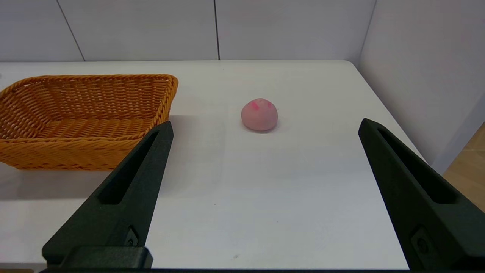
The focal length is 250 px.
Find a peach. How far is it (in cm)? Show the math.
Position in the image: (259, 114)
Endpoints: (241, 115), (277, 115)
Apparent size = 277 - 241 = 36 px
Real size ≈ 6.2 cm
Depth = focal length * real size / apparent size = 250 * 6.2 / 36 = 43.1 cm
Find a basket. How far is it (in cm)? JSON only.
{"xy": [76, 151], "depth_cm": 30.4}
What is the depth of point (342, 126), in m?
0.430
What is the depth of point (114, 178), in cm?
8.4
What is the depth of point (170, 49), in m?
0.652
